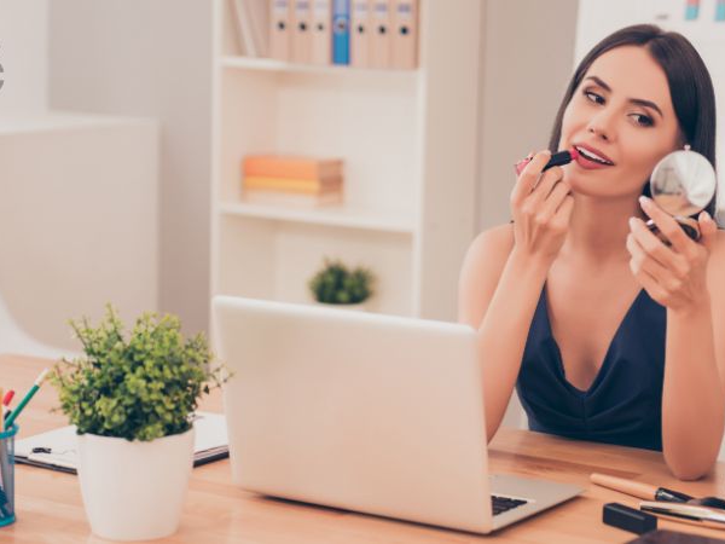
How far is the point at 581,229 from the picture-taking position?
1.94 m

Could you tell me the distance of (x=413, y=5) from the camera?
338cm

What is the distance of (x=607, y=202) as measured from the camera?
6.21 ft

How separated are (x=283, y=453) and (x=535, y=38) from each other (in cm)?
241

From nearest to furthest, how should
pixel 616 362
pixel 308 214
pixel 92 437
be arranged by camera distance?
1. pixel 92 437
2. pixel 616 362
3. pixel 308 214

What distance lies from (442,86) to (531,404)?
67.1 inches

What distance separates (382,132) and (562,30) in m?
0.59

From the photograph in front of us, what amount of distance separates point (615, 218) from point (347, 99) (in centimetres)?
200

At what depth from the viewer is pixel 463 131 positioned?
3585 millimetres

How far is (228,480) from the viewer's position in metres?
1.49

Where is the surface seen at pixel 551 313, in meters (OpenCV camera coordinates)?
(0.27, 0.06, 1.92)

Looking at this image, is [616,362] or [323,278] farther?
[323,278]

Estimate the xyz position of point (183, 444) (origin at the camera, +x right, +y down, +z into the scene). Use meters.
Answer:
(-0.17, 0.17, 1.29)

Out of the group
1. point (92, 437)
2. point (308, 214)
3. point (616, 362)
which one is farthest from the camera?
point (308, 214)

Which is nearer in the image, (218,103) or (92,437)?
(92,437)

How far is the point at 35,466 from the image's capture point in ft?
5.03

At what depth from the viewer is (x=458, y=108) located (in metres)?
3.55

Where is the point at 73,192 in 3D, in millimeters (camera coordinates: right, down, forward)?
(-819, -224, 3803)

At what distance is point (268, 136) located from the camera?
3.91 metres

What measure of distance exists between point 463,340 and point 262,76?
2681mm

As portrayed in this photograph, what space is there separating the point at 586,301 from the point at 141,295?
2.43 meters

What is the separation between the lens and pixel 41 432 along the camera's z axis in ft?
5.54

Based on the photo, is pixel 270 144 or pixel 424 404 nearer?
pixel 424 404
